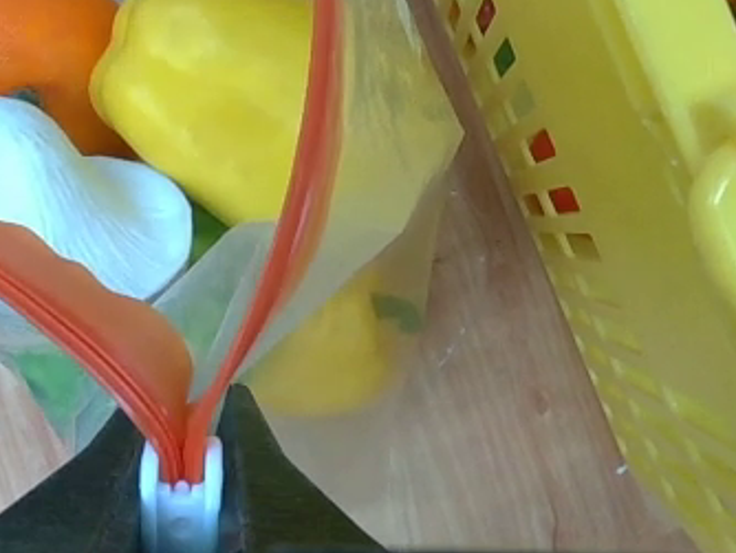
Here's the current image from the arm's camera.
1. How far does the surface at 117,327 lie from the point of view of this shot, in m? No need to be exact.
0.11
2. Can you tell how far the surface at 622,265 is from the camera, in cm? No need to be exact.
24
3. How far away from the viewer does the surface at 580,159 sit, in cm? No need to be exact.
24
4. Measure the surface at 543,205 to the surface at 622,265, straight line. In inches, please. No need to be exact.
3
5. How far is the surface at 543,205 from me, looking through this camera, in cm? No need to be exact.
31
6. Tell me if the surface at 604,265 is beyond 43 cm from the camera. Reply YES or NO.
NO
